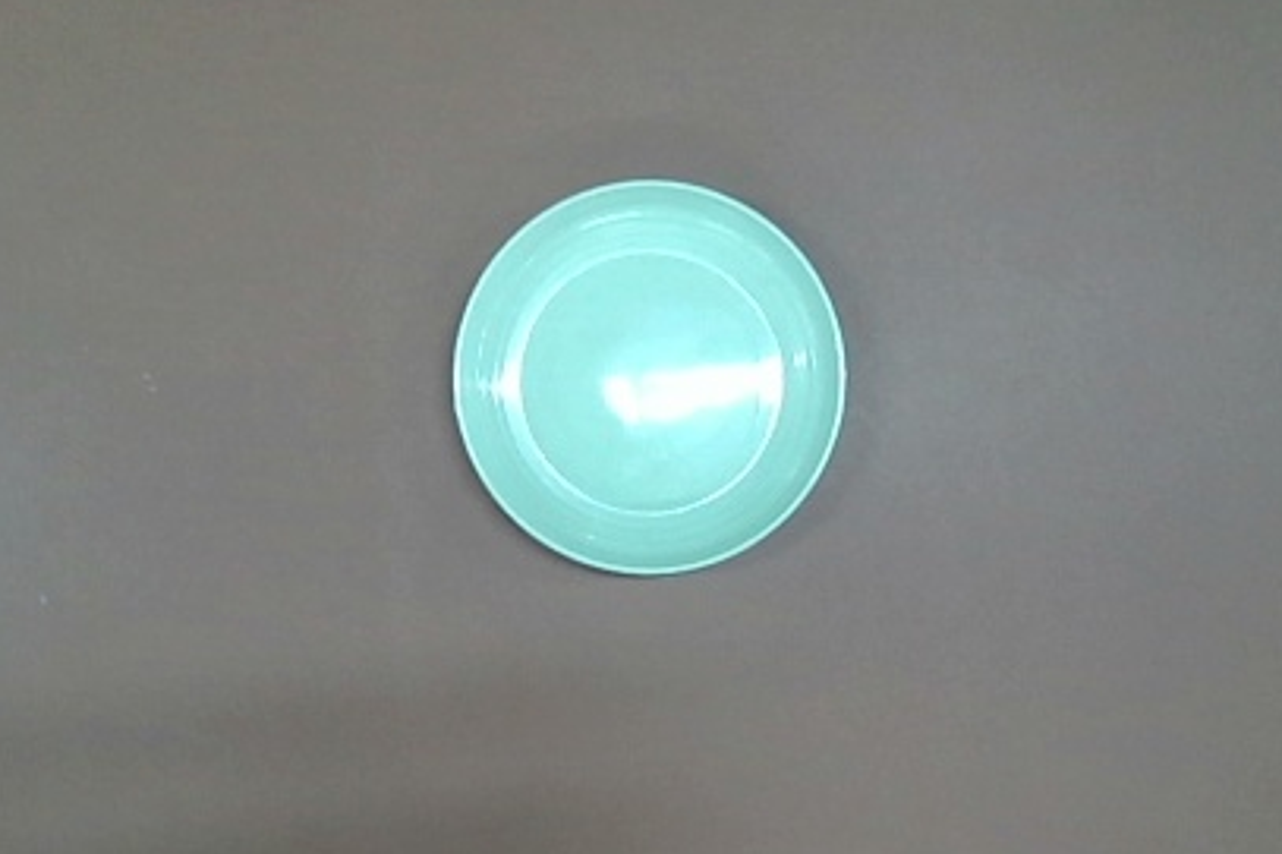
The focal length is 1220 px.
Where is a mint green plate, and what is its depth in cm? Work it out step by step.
Pixel: (647, 357)
Opposite edges: (648, 181), (648, 571)
Size in pixels = 571 − 181 = 390 px
Physical size ≈ 19.9 cm
Distance from the camera = focal length × physical size ÷ size in pixels = 1220 × 19.9 ÷ 390 = 62.3 cm
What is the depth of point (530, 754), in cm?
65.2
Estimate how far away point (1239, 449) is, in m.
0.644
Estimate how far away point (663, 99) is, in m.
0.634
